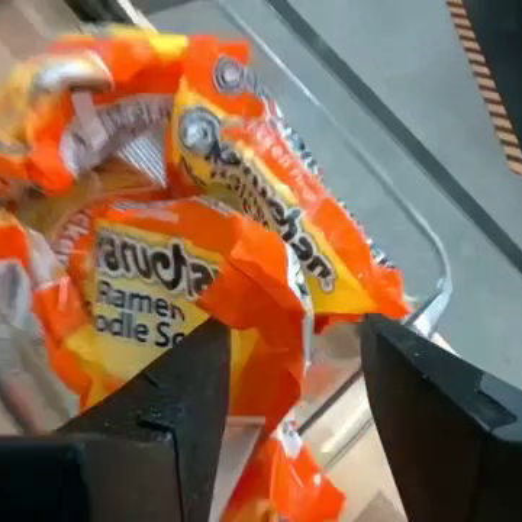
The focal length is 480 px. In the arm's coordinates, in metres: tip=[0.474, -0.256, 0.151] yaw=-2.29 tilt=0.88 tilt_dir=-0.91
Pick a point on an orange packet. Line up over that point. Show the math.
Orange packet: at (237, 276)
Going straight down, the gripper lands at: (307, 341)
Error right in the image: about -0.018 m
Error up in the image: about 0.010 m
Image right, in the arm's axes = (cos(yaw), sin(yaw)) = (cos(-2.29), sin(-2.29)) = (-0.659, -0.752)
Image up, in the arm's axes = (-sin(yaw), cos(yaw)) = (0.752, -0.659)
Move = error right * image right + error up * image up = -0.018 * (-0.659, -0.752) + 0.010 * (0.752, -0.659) = (0.019, 0.007) m
Goal = tip + move = (0.474, -0.256) + (0.019, 0.007) = (0.493, -0.249) m
Distance to move = sqrt(0.019^2 + 0.007^2) = 0.02025 m
Already lined up (within 0.02 m)? 0.02025 >= 0.02, so no
